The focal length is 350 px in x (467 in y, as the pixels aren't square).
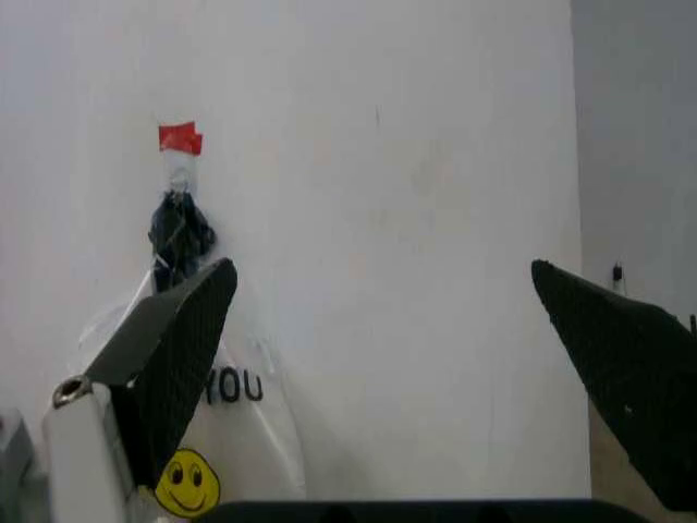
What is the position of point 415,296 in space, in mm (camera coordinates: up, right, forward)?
(-30, 89, 444)

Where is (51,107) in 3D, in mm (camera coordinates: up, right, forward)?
(162, -400, 473)

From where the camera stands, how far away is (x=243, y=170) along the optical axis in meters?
0.457

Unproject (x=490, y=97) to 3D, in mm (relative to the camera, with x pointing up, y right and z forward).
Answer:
(158, 182, 437)

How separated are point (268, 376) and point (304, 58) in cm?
30.6

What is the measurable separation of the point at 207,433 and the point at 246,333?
100 mm

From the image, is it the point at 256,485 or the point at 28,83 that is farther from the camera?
the point at 28,83

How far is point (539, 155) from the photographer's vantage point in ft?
1.424

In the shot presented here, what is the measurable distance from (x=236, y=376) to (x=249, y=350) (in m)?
0.054

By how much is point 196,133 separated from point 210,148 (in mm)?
25

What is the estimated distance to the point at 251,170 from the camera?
17.98 inches

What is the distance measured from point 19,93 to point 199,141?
0.261 meters

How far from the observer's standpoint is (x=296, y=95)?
0.452 m

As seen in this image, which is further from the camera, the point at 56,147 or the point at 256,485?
the point at 56,147

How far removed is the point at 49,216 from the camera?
474 millimetres

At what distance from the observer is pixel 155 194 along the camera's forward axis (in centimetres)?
46.5

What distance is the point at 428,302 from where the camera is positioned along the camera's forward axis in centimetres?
44.3

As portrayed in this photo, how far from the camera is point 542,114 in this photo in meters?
0.434

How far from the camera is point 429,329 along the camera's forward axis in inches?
17.45

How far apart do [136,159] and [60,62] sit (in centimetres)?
14.8
